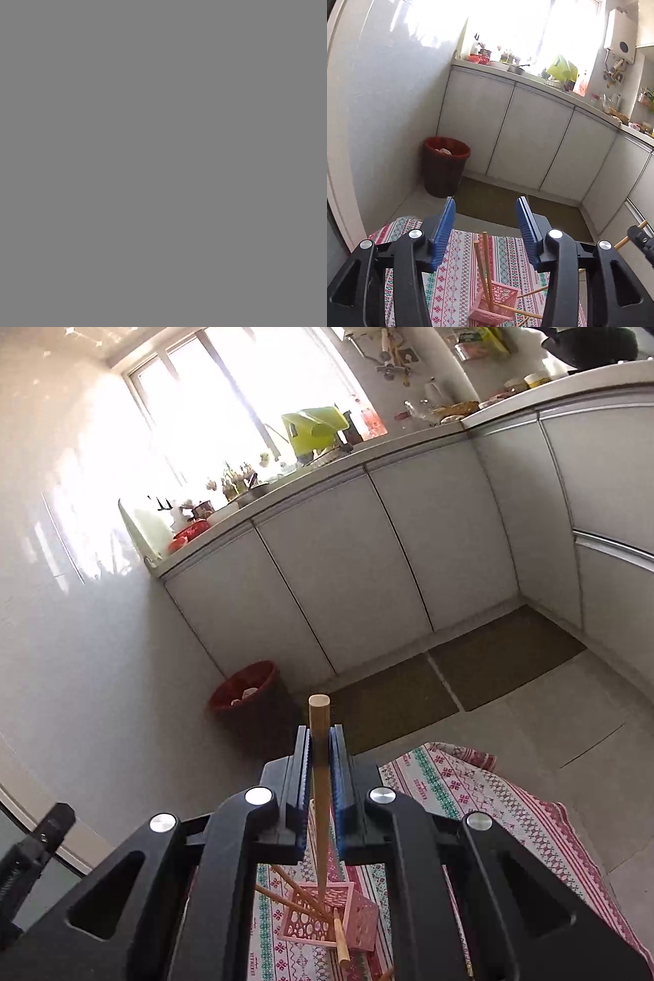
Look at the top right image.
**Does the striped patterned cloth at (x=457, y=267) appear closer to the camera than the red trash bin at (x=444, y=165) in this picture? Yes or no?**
Yes.

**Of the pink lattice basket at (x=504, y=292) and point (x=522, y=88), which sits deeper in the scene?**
Point (x=522, y=88).

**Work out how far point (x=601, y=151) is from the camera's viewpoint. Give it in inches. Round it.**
41 inches.

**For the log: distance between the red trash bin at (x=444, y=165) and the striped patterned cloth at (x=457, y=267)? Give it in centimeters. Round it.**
58 centimeters.

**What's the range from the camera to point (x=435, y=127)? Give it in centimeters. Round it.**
103 centimeters.

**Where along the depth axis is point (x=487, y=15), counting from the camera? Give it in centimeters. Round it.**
112 centimeters.

